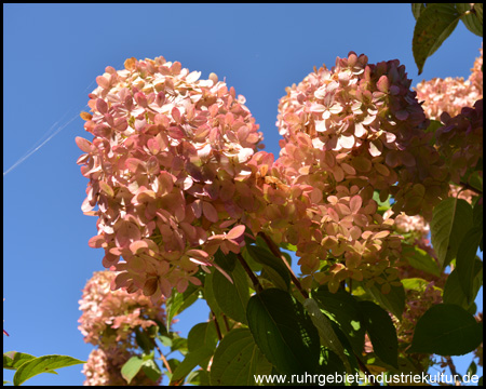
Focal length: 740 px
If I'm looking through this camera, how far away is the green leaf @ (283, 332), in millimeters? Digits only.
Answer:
599
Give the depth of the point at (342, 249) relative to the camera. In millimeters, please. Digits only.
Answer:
643
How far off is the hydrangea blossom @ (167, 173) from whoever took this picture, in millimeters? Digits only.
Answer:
569
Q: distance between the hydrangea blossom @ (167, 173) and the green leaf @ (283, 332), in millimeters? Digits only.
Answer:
160
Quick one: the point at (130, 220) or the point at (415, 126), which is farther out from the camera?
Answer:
point at (415, 126)
